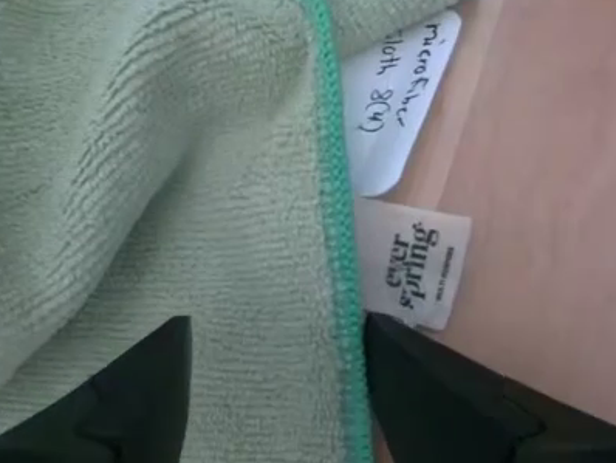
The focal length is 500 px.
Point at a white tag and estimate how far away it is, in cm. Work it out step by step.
Pixel: (393, 73)
Edge pixels: (343, 76), (426, 111)
Apparent size = √((426 - 343)² + (111 - 76)²) = 90 px
Actual size ≈ 2.0 cm
Distance = focal length × actual size / apparent size = 500 × 2.0 / 90 = 11.1 cm
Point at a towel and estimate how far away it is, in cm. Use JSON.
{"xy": [42, 172], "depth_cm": 11.9}
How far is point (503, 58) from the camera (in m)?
0.096
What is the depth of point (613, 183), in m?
0.089
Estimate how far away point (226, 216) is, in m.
0.113
